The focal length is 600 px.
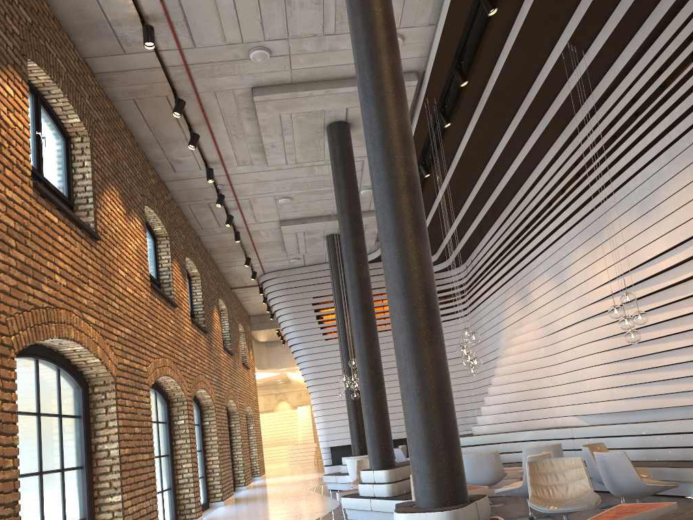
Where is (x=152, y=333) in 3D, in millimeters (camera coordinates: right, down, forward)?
(-2915, 1108, 8965)

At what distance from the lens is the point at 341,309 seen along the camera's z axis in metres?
14.2

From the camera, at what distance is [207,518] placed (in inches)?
429

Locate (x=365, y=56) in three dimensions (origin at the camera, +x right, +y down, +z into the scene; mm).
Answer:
(146, -1580, 4914)

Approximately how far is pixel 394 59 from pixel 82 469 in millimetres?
5408

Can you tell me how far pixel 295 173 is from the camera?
1154 cm

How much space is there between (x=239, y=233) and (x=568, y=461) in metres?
9.53

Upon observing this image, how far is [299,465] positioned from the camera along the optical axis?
26.7 meters

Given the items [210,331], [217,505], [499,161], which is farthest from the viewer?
[210,331]

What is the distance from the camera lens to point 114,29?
285 inches

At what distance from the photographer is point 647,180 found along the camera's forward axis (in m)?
7.33

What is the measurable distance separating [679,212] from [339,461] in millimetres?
12773

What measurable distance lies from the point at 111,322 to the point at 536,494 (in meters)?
5.17

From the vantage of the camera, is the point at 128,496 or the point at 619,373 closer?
the point at 128,496

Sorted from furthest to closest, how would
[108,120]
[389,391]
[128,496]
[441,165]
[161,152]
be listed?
[389,391], [441,165], [161,152], [108,120], [128,496]

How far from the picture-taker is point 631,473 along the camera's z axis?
585cm

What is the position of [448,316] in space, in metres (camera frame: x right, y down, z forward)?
(2.83, 1.55, 16.64)

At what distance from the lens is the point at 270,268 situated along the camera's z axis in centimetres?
1741

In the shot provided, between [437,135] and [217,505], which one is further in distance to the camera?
[217,505]

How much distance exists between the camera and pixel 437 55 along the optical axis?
8230mm

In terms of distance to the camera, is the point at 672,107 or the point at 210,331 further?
the point at 210,331

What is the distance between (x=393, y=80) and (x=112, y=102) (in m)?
5.27

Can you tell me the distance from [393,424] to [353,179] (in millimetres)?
9186
